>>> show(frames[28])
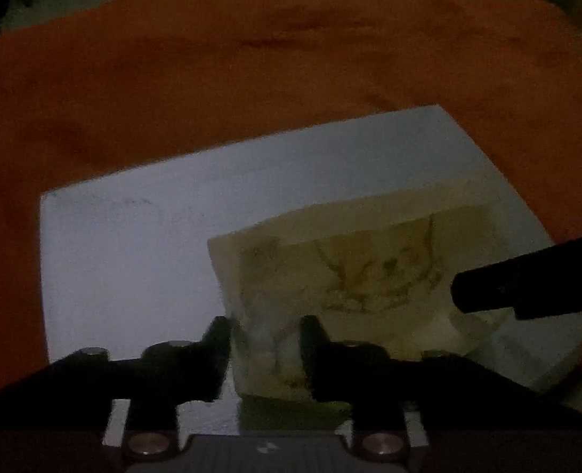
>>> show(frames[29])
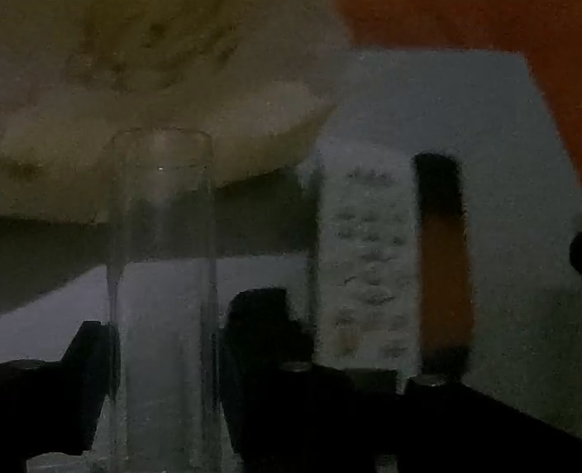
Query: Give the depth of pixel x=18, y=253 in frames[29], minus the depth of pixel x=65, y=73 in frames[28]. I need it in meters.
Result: -0.141 m
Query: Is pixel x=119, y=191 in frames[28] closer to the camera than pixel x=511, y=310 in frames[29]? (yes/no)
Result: Yes
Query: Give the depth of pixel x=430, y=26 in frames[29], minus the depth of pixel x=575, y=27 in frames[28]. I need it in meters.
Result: -0.253 m
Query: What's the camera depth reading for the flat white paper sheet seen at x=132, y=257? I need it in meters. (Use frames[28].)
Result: ~0.223 m
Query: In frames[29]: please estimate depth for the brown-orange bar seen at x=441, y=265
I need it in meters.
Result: ~0.277 m
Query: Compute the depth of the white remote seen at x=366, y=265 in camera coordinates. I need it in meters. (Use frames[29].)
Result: ~0.254 m
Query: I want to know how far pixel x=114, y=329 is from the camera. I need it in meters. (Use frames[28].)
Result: ~0.196 m
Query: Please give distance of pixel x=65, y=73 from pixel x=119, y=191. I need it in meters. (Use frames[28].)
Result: ~0.231 m
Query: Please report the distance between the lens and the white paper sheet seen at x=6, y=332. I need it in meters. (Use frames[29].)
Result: ~0.214 m
